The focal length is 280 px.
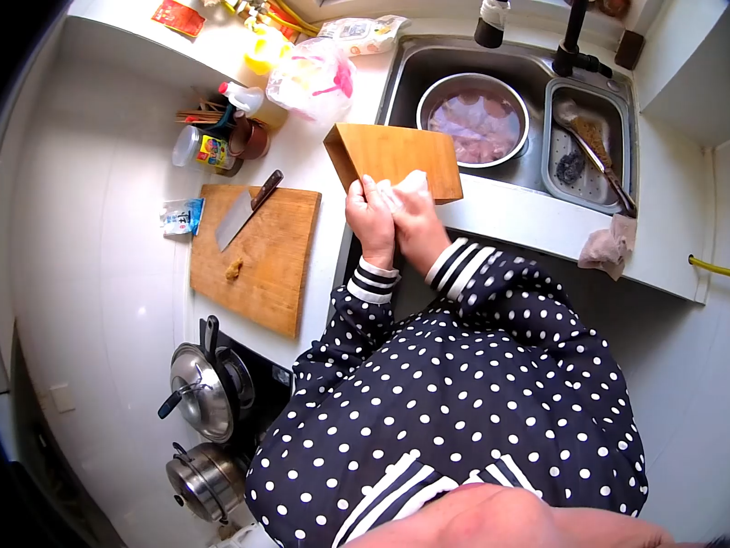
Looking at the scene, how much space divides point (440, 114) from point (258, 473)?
855 mm

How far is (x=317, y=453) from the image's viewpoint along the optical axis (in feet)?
0.657

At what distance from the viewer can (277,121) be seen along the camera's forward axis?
2.177ft

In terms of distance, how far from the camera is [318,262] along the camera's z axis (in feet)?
2.199

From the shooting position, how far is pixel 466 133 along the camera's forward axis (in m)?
0.669

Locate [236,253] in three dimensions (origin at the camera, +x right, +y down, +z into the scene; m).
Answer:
(-0.359, -0.057, 0.722)

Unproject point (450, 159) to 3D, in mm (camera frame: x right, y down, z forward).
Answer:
(143, -199, 436)

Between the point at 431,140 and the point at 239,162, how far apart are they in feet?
2.000

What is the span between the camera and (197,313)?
34.61 inches

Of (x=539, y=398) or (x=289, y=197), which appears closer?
(x=539, y=398)

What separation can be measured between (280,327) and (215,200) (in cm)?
45.4

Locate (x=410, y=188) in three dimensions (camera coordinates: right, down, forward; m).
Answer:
(0.061, -0.119, 0.373)

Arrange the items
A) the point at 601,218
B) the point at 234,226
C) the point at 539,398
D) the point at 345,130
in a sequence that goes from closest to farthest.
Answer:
1. the point at 539,398
2. the point at 345,130
3. the point at 601,218
4. the point at 234,226

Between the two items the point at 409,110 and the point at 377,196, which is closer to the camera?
the point at 377,196

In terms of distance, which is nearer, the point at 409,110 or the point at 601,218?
the point at 601,218

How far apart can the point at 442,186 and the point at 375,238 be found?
16.7 centimetres

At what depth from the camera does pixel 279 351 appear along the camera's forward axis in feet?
2.333

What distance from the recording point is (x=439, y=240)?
1.121ft

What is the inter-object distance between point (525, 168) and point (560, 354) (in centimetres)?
61.0

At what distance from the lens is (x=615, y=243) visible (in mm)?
361

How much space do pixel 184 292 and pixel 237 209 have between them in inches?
16.58

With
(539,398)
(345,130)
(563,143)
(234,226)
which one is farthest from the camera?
(234,226)

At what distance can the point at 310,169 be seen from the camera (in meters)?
0.660
